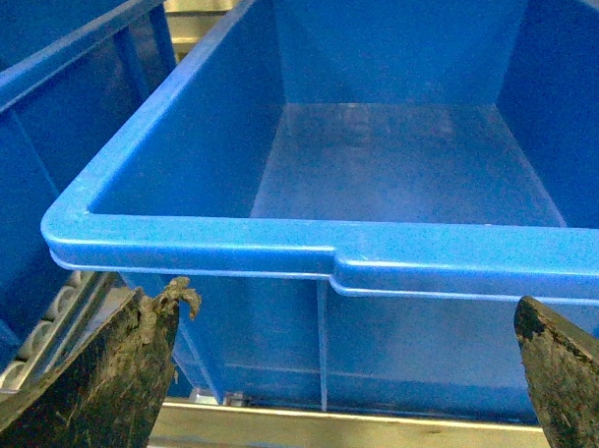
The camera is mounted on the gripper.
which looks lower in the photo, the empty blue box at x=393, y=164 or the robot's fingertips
The robot's fingertips
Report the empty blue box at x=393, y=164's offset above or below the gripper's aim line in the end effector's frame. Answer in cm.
11.4 centimetres down
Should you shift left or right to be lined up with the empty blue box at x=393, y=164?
Right
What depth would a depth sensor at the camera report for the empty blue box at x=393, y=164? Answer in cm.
Approximately 47.6 centimetres
